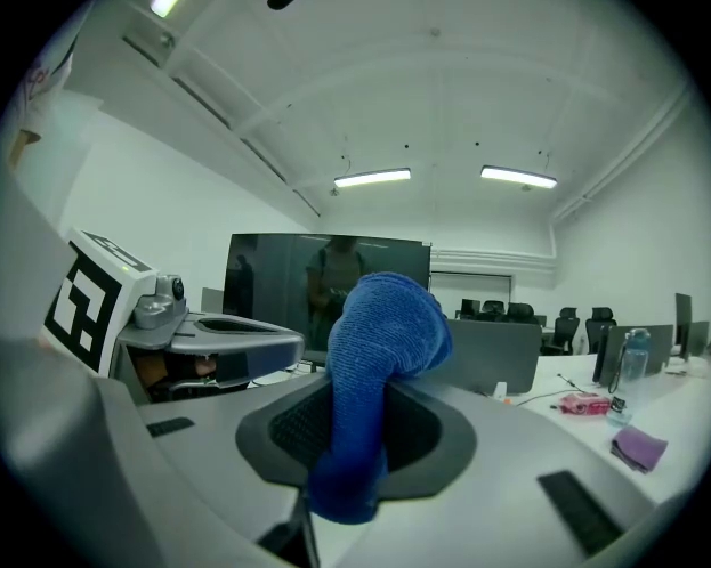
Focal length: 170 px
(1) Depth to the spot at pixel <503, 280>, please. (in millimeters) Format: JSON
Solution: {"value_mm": 2893}
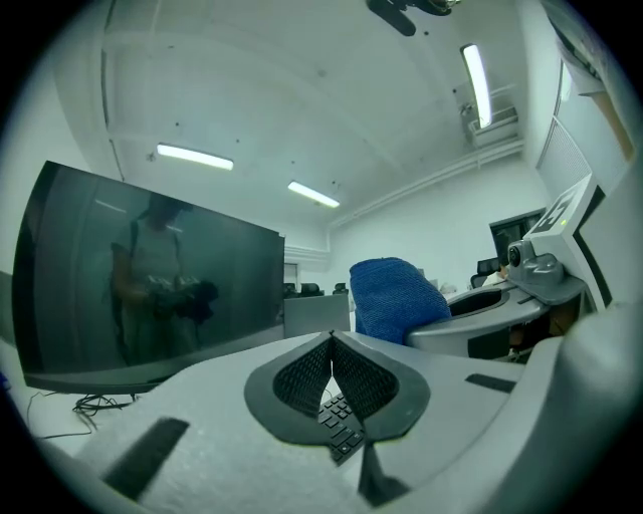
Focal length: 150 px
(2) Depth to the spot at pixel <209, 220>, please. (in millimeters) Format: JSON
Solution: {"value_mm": 279}
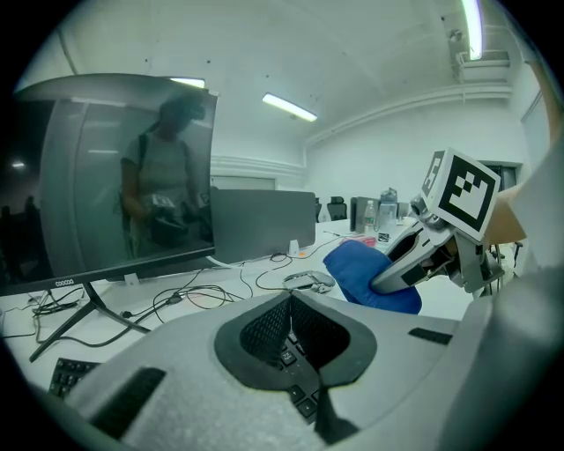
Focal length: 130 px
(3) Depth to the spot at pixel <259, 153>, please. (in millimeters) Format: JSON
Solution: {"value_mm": 3127}
